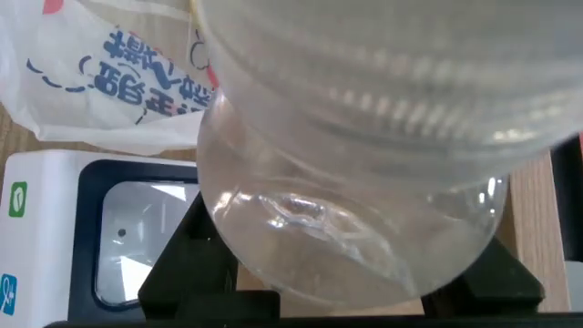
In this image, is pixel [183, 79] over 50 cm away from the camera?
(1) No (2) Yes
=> 1
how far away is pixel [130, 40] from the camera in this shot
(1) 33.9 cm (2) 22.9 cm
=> 2
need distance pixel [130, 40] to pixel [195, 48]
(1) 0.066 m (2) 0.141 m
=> 1
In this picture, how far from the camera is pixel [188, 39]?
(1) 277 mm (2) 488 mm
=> 1
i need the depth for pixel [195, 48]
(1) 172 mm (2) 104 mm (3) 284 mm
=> 3
